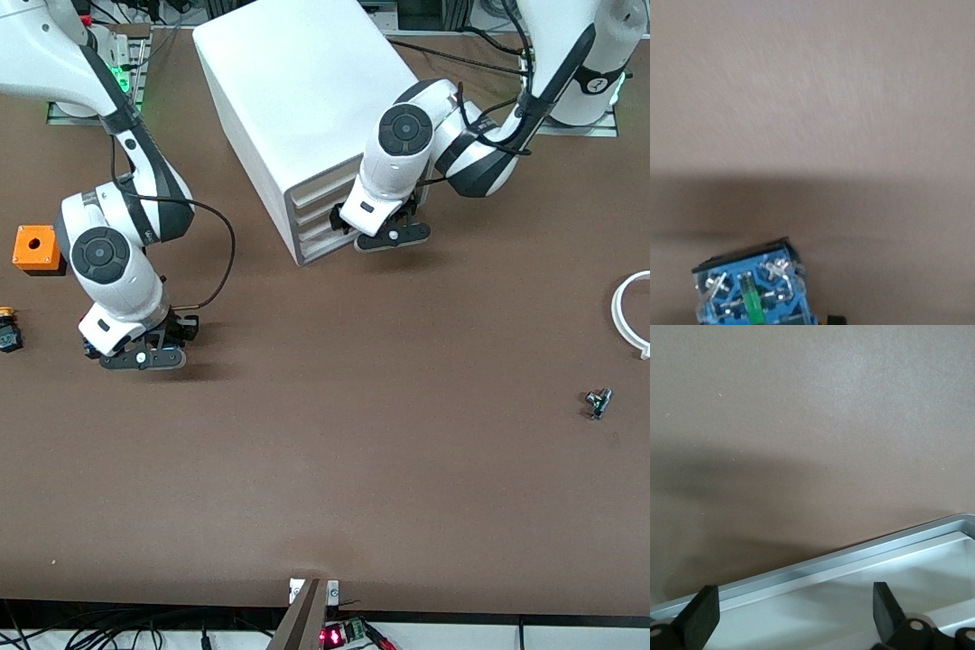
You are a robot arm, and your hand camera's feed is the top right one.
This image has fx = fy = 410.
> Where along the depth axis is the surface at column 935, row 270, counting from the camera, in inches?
Depth: 7.3 in.
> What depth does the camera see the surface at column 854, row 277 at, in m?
0.185 m or so.
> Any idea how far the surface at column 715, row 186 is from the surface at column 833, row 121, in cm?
Around 6.0 cm, point to point.
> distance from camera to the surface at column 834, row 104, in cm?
I'd say 18.2 cm.
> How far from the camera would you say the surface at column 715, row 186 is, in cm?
Approximately 18.1 cm.
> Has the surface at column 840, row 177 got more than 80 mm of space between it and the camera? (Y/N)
Y
